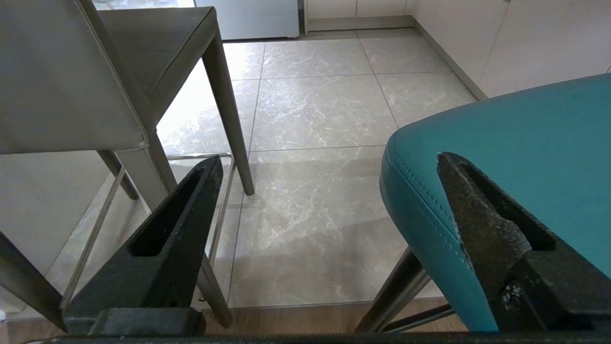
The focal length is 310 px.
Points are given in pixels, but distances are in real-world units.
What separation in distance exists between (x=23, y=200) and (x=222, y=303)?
56.8cm

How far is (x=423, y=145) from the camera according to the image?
0.227 meters

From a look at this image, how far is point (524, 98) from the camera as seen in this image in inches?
10.12

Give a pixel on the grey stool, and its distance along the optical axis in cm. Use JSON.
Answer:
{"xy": [61, 80], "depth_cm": 28.6}

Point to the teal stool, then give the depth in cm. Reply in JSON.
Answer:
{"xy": [515, 143], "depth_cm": 21.5}

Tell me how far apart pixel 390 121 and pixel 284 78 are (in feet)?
2.026

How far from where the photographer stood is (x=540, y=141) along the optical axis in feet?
0.702

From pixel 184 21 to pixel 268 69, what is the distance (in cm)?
114.0

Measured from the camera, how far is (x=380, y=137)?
119.7cm

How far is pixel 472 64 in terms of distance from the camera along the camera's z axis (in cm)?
129.3

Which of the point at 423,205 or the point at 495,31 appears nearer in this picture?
the point at 423,205

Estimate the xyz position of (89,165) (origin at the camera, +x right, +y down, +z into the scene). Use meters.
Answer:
(-0.701, -0.024, 0.984)

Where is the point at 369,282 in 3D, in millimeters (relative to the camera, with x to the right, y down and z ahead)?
(155, 272, 767)

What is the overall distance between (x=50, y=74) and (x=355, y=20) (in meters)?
1.978

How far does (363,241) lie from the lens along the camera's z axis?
851mm

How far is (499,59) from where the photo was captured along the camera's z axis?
1.113 meters

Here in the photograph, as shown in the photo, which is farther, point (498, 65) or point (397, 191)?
point (498, 65)

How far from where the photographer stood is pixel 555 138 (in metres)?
0.215
